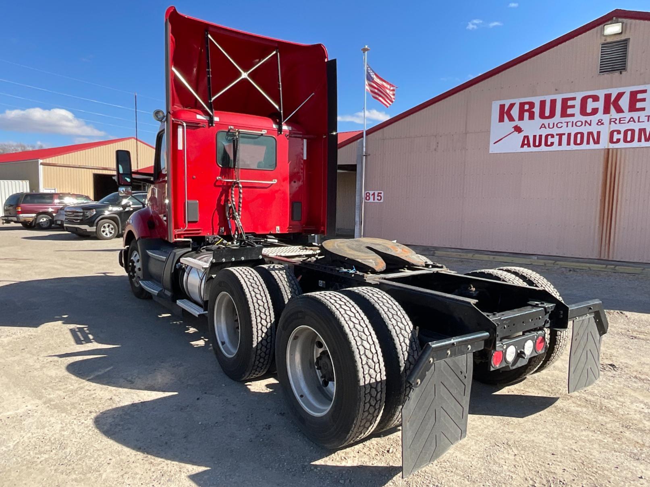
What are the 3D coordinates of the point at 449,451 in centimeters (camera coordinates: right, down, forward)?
(82, 137, 292)

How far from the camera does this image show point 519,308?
3.44 metres

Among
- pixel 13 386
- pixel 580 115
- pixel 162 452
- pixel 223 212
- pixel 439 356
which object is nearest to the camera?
pixel 439 356

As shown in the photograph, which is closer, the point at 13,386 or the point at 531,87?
the point at 13,386

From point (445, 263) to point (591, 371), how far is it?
848 centimetres

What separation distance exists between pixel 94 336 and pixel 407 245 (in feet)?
35.3

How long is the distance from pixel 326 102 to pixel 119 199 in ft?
50.0

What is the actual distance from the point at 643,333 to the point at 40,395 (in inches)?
261

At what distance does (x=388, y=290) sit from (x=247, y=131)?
3.39 metres

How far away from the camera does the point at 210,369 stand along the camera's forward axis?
4.34 metres

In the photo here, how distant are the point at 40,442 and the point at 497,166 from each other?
12080 mm

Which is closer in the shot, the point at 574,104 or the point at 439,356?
the point at 439,356

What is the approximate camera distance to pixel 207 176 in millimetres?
5613

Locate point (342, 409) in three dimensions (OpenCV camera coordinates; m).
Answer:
(0.11, 1.00, 2.67)

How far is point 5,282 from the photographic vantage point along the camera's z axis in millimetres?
8555

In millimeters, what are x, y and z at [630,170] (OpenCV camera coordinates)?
(7347, -1762, 10680)

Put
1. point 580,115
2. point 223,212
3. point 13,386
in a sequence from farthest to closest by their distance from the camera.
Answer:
point 580,115
point 223,212
point 13,386

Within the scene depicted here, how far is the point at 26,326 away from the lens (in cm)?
572

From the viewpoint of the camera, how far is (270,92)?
6.30 metres

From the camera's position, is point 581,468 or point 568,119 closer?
point 581,468

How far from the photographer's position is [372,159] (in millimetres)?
14664

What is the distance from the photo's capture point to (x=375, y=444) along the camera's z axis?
3004 millimetres

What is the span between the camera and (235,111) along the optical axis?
633cm
